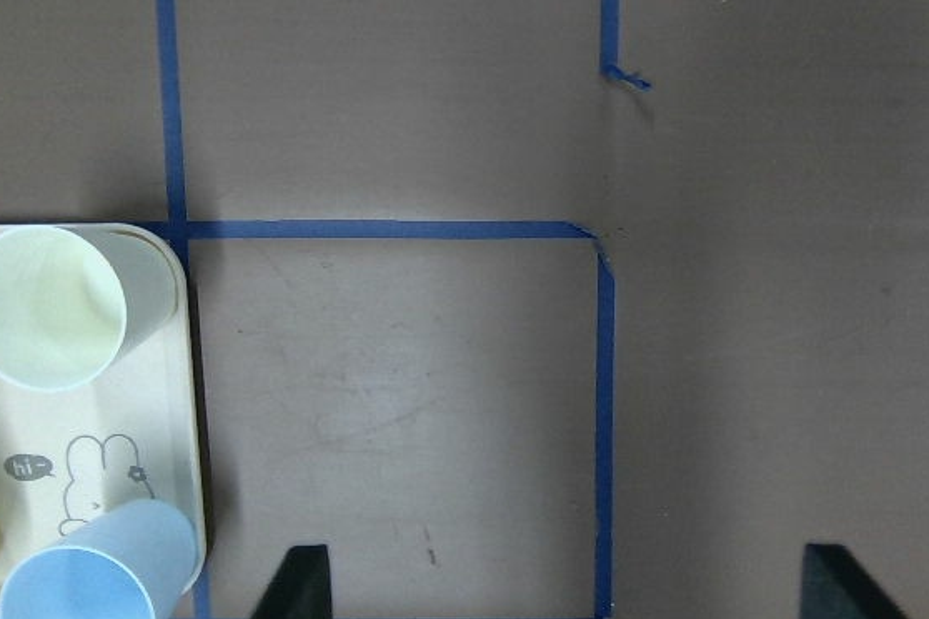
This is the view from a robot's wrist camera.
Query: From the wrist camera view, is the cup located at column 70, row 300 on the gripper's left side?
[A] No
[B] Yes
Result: B
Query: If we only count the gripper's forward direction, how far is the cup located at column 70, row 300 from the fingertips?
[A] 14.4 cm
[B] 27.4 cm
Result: B
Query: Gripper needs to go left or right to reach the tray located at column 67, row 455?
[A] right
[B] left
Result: B
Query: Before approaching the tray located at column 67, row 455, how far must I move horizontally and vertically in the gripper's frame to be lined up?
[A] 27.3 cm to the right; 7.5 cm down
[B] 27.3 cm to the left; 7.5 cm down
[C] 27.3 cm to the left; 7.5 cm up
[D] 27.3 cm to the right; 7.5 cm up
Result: B
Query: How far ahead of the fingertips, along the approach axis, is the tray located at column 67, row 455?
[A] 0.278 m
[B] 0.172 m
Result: A
